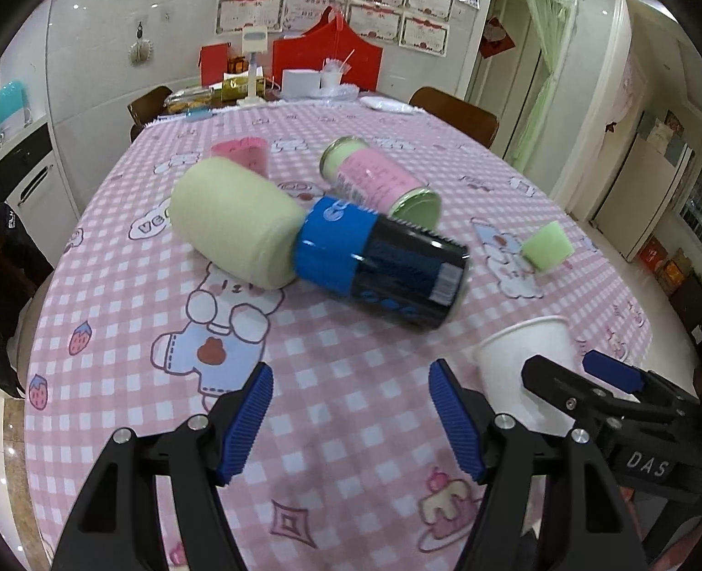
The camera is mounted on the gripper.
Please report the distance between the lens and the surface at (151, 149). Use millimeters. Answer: Estimated at 378 mm.
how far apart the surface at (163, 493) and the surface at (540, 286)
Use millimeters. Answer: Around 379 mm, point to point.
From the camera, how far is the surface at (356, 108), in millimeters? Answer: Around 654 mm.
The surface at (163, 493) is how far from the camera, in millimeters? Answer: I'd estimate 99 mm.
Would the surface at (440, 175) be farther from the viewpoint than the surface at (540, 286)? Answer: Yes.
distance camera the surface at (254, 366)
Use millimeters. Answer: The surface at (254, 366) sits about 167 mm away.
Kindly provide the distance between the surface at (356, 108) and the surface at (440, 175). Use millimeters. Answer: Just about 409 mm.
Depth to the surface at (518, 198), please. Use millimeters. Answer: Somewhere near 419 mm.
